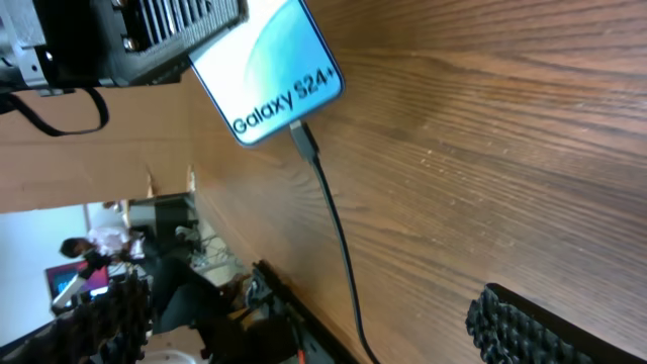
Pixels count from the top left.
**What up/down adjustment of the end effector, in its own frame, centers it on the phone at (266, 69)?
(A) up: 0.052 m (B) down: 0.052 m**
(A)

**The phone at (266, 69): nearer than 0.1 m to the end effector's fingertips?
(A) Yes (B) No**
(B)

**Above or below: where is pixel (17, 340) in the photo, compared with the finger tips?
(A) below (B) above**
(A)

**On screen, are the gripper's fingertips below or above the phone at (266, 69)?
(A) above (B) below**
(B)

